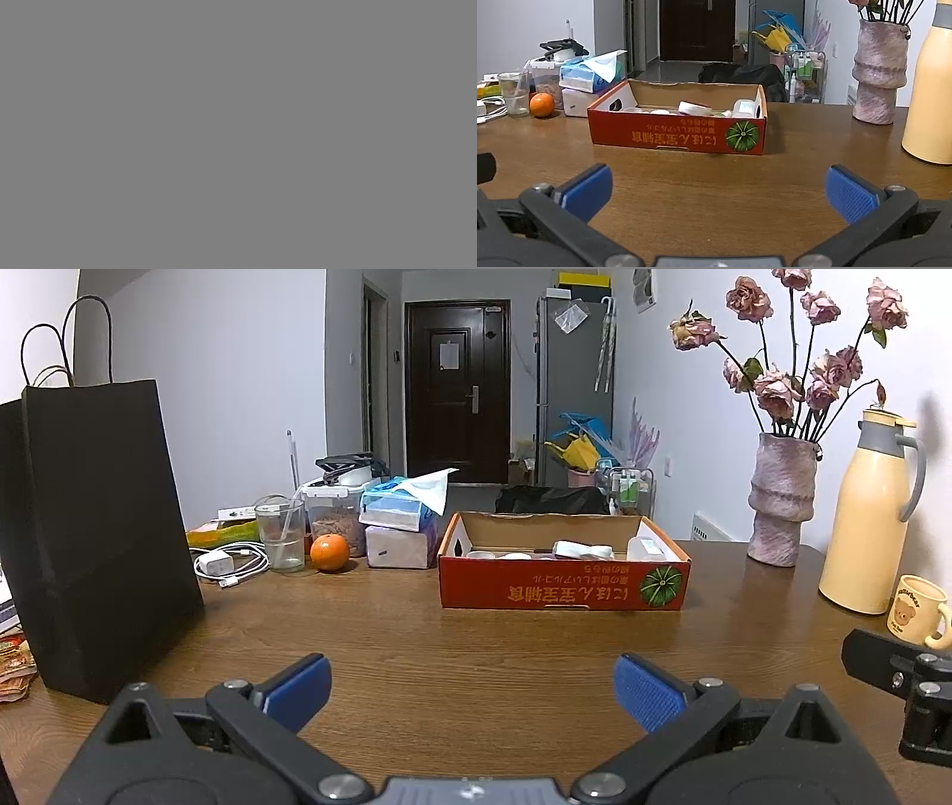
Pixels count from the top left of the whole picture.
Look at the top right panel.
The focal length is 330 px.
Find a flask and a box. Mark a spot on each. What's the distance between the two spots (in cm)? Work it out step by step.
Flask: at (942, 80), depth ≈ 48.8 cm
Box: at (677, 124), depth ≈ 57.2 cm
Gap in the image plane ≈ 47.7 cm
Depth gap = 57.2 − 48.8 = 8.4 cm
Straight-line distance = √(gap in the image plane² + depth gap²) = √(47.7² + 8.4²) = 48.4 cm
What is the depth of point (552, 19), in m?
2.872
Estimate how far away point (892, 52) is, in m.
0.663
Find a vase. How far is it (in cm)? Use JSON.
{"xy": [880, 71], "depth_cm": 68.1}
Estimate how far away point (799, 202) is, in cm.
43.7
